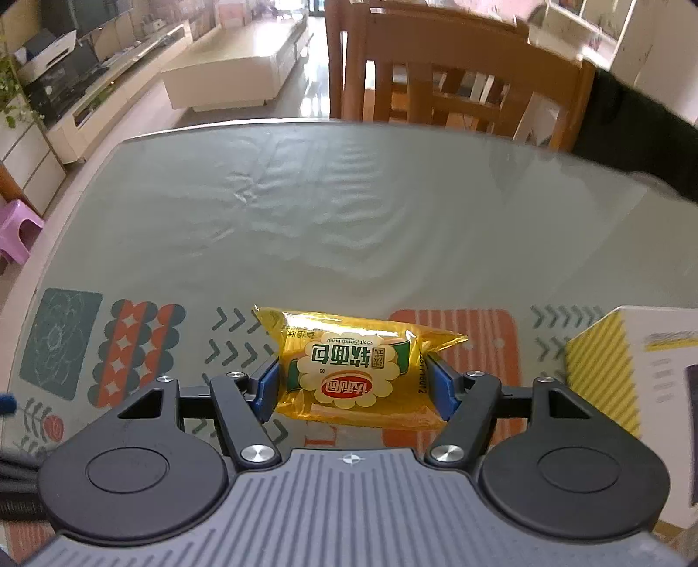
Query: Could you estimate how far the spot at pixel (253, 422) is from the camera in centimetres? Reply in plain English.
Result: In this image, the depth of the spot at pixel (253, 422) is roughly 6.8 centimeters.
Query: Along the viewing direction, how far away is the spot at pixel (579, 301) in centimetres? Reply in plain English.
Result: The camera is separated from the spot at pixel (579, 301) by 21.1 centimeters.
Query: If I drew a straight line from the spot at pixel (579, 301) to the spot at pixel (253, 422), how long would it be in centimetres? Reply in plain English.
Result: The 3D distance between the spot at pixel (579, 301) and the spot at pixel (253, 422) comes to 24.7 centimeters.
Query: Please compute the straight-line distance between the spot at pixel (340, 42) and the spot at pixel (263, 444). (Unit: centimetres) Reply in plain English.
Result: Between the spot at pixel (340, 42) and the spot at pixel (263, 444), the distance is 53.8 centimeters.
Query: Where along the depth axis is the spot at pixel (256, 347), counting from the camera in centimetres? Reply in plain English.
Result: The distance between the camera and the spot at pixel (256, 347) comes out to 20.5 centimeters.
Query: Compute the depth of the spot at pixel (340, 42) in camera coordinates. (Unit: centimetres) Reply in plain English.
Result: The distance between the camera and the spot at pixel (340, 42) comes out to 40.9 centimeters.
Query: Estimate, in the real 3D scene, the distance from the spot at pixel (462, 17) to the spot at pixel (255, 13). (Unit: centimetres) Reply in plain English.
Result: The distance separating the spot at pixel (462, 17) and the spot at pixel (255, 13) is roughly 239.3 centimeters.
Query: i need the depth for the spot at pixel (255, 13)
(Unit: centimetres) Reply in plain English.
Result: The z-distance from the camera to the spot at pixel (255, 13) is 178.9 centimeters.
